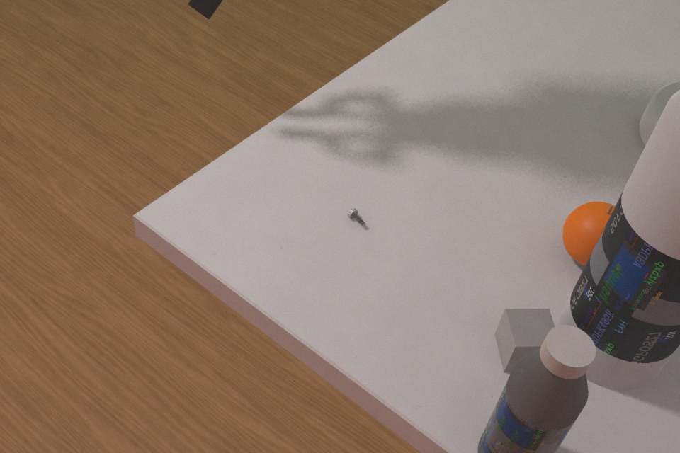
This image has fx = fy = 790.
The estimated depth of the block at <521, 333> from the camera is 605 millimetres.
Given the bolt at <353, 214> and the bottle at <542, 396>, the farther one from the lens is the bolt.
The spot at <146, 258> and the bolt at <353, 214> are 973 millimetres apart.
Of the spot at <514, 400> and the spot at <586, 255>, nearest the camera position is the spot at <514, 400>.
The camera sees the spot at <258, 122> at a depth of 1908 millimetres.
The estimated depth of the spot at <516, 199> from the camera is 756 millimetres.
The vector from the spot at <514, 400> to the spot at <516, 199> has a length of 297 millimetres.
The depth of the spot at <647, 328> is 560 millimetres.
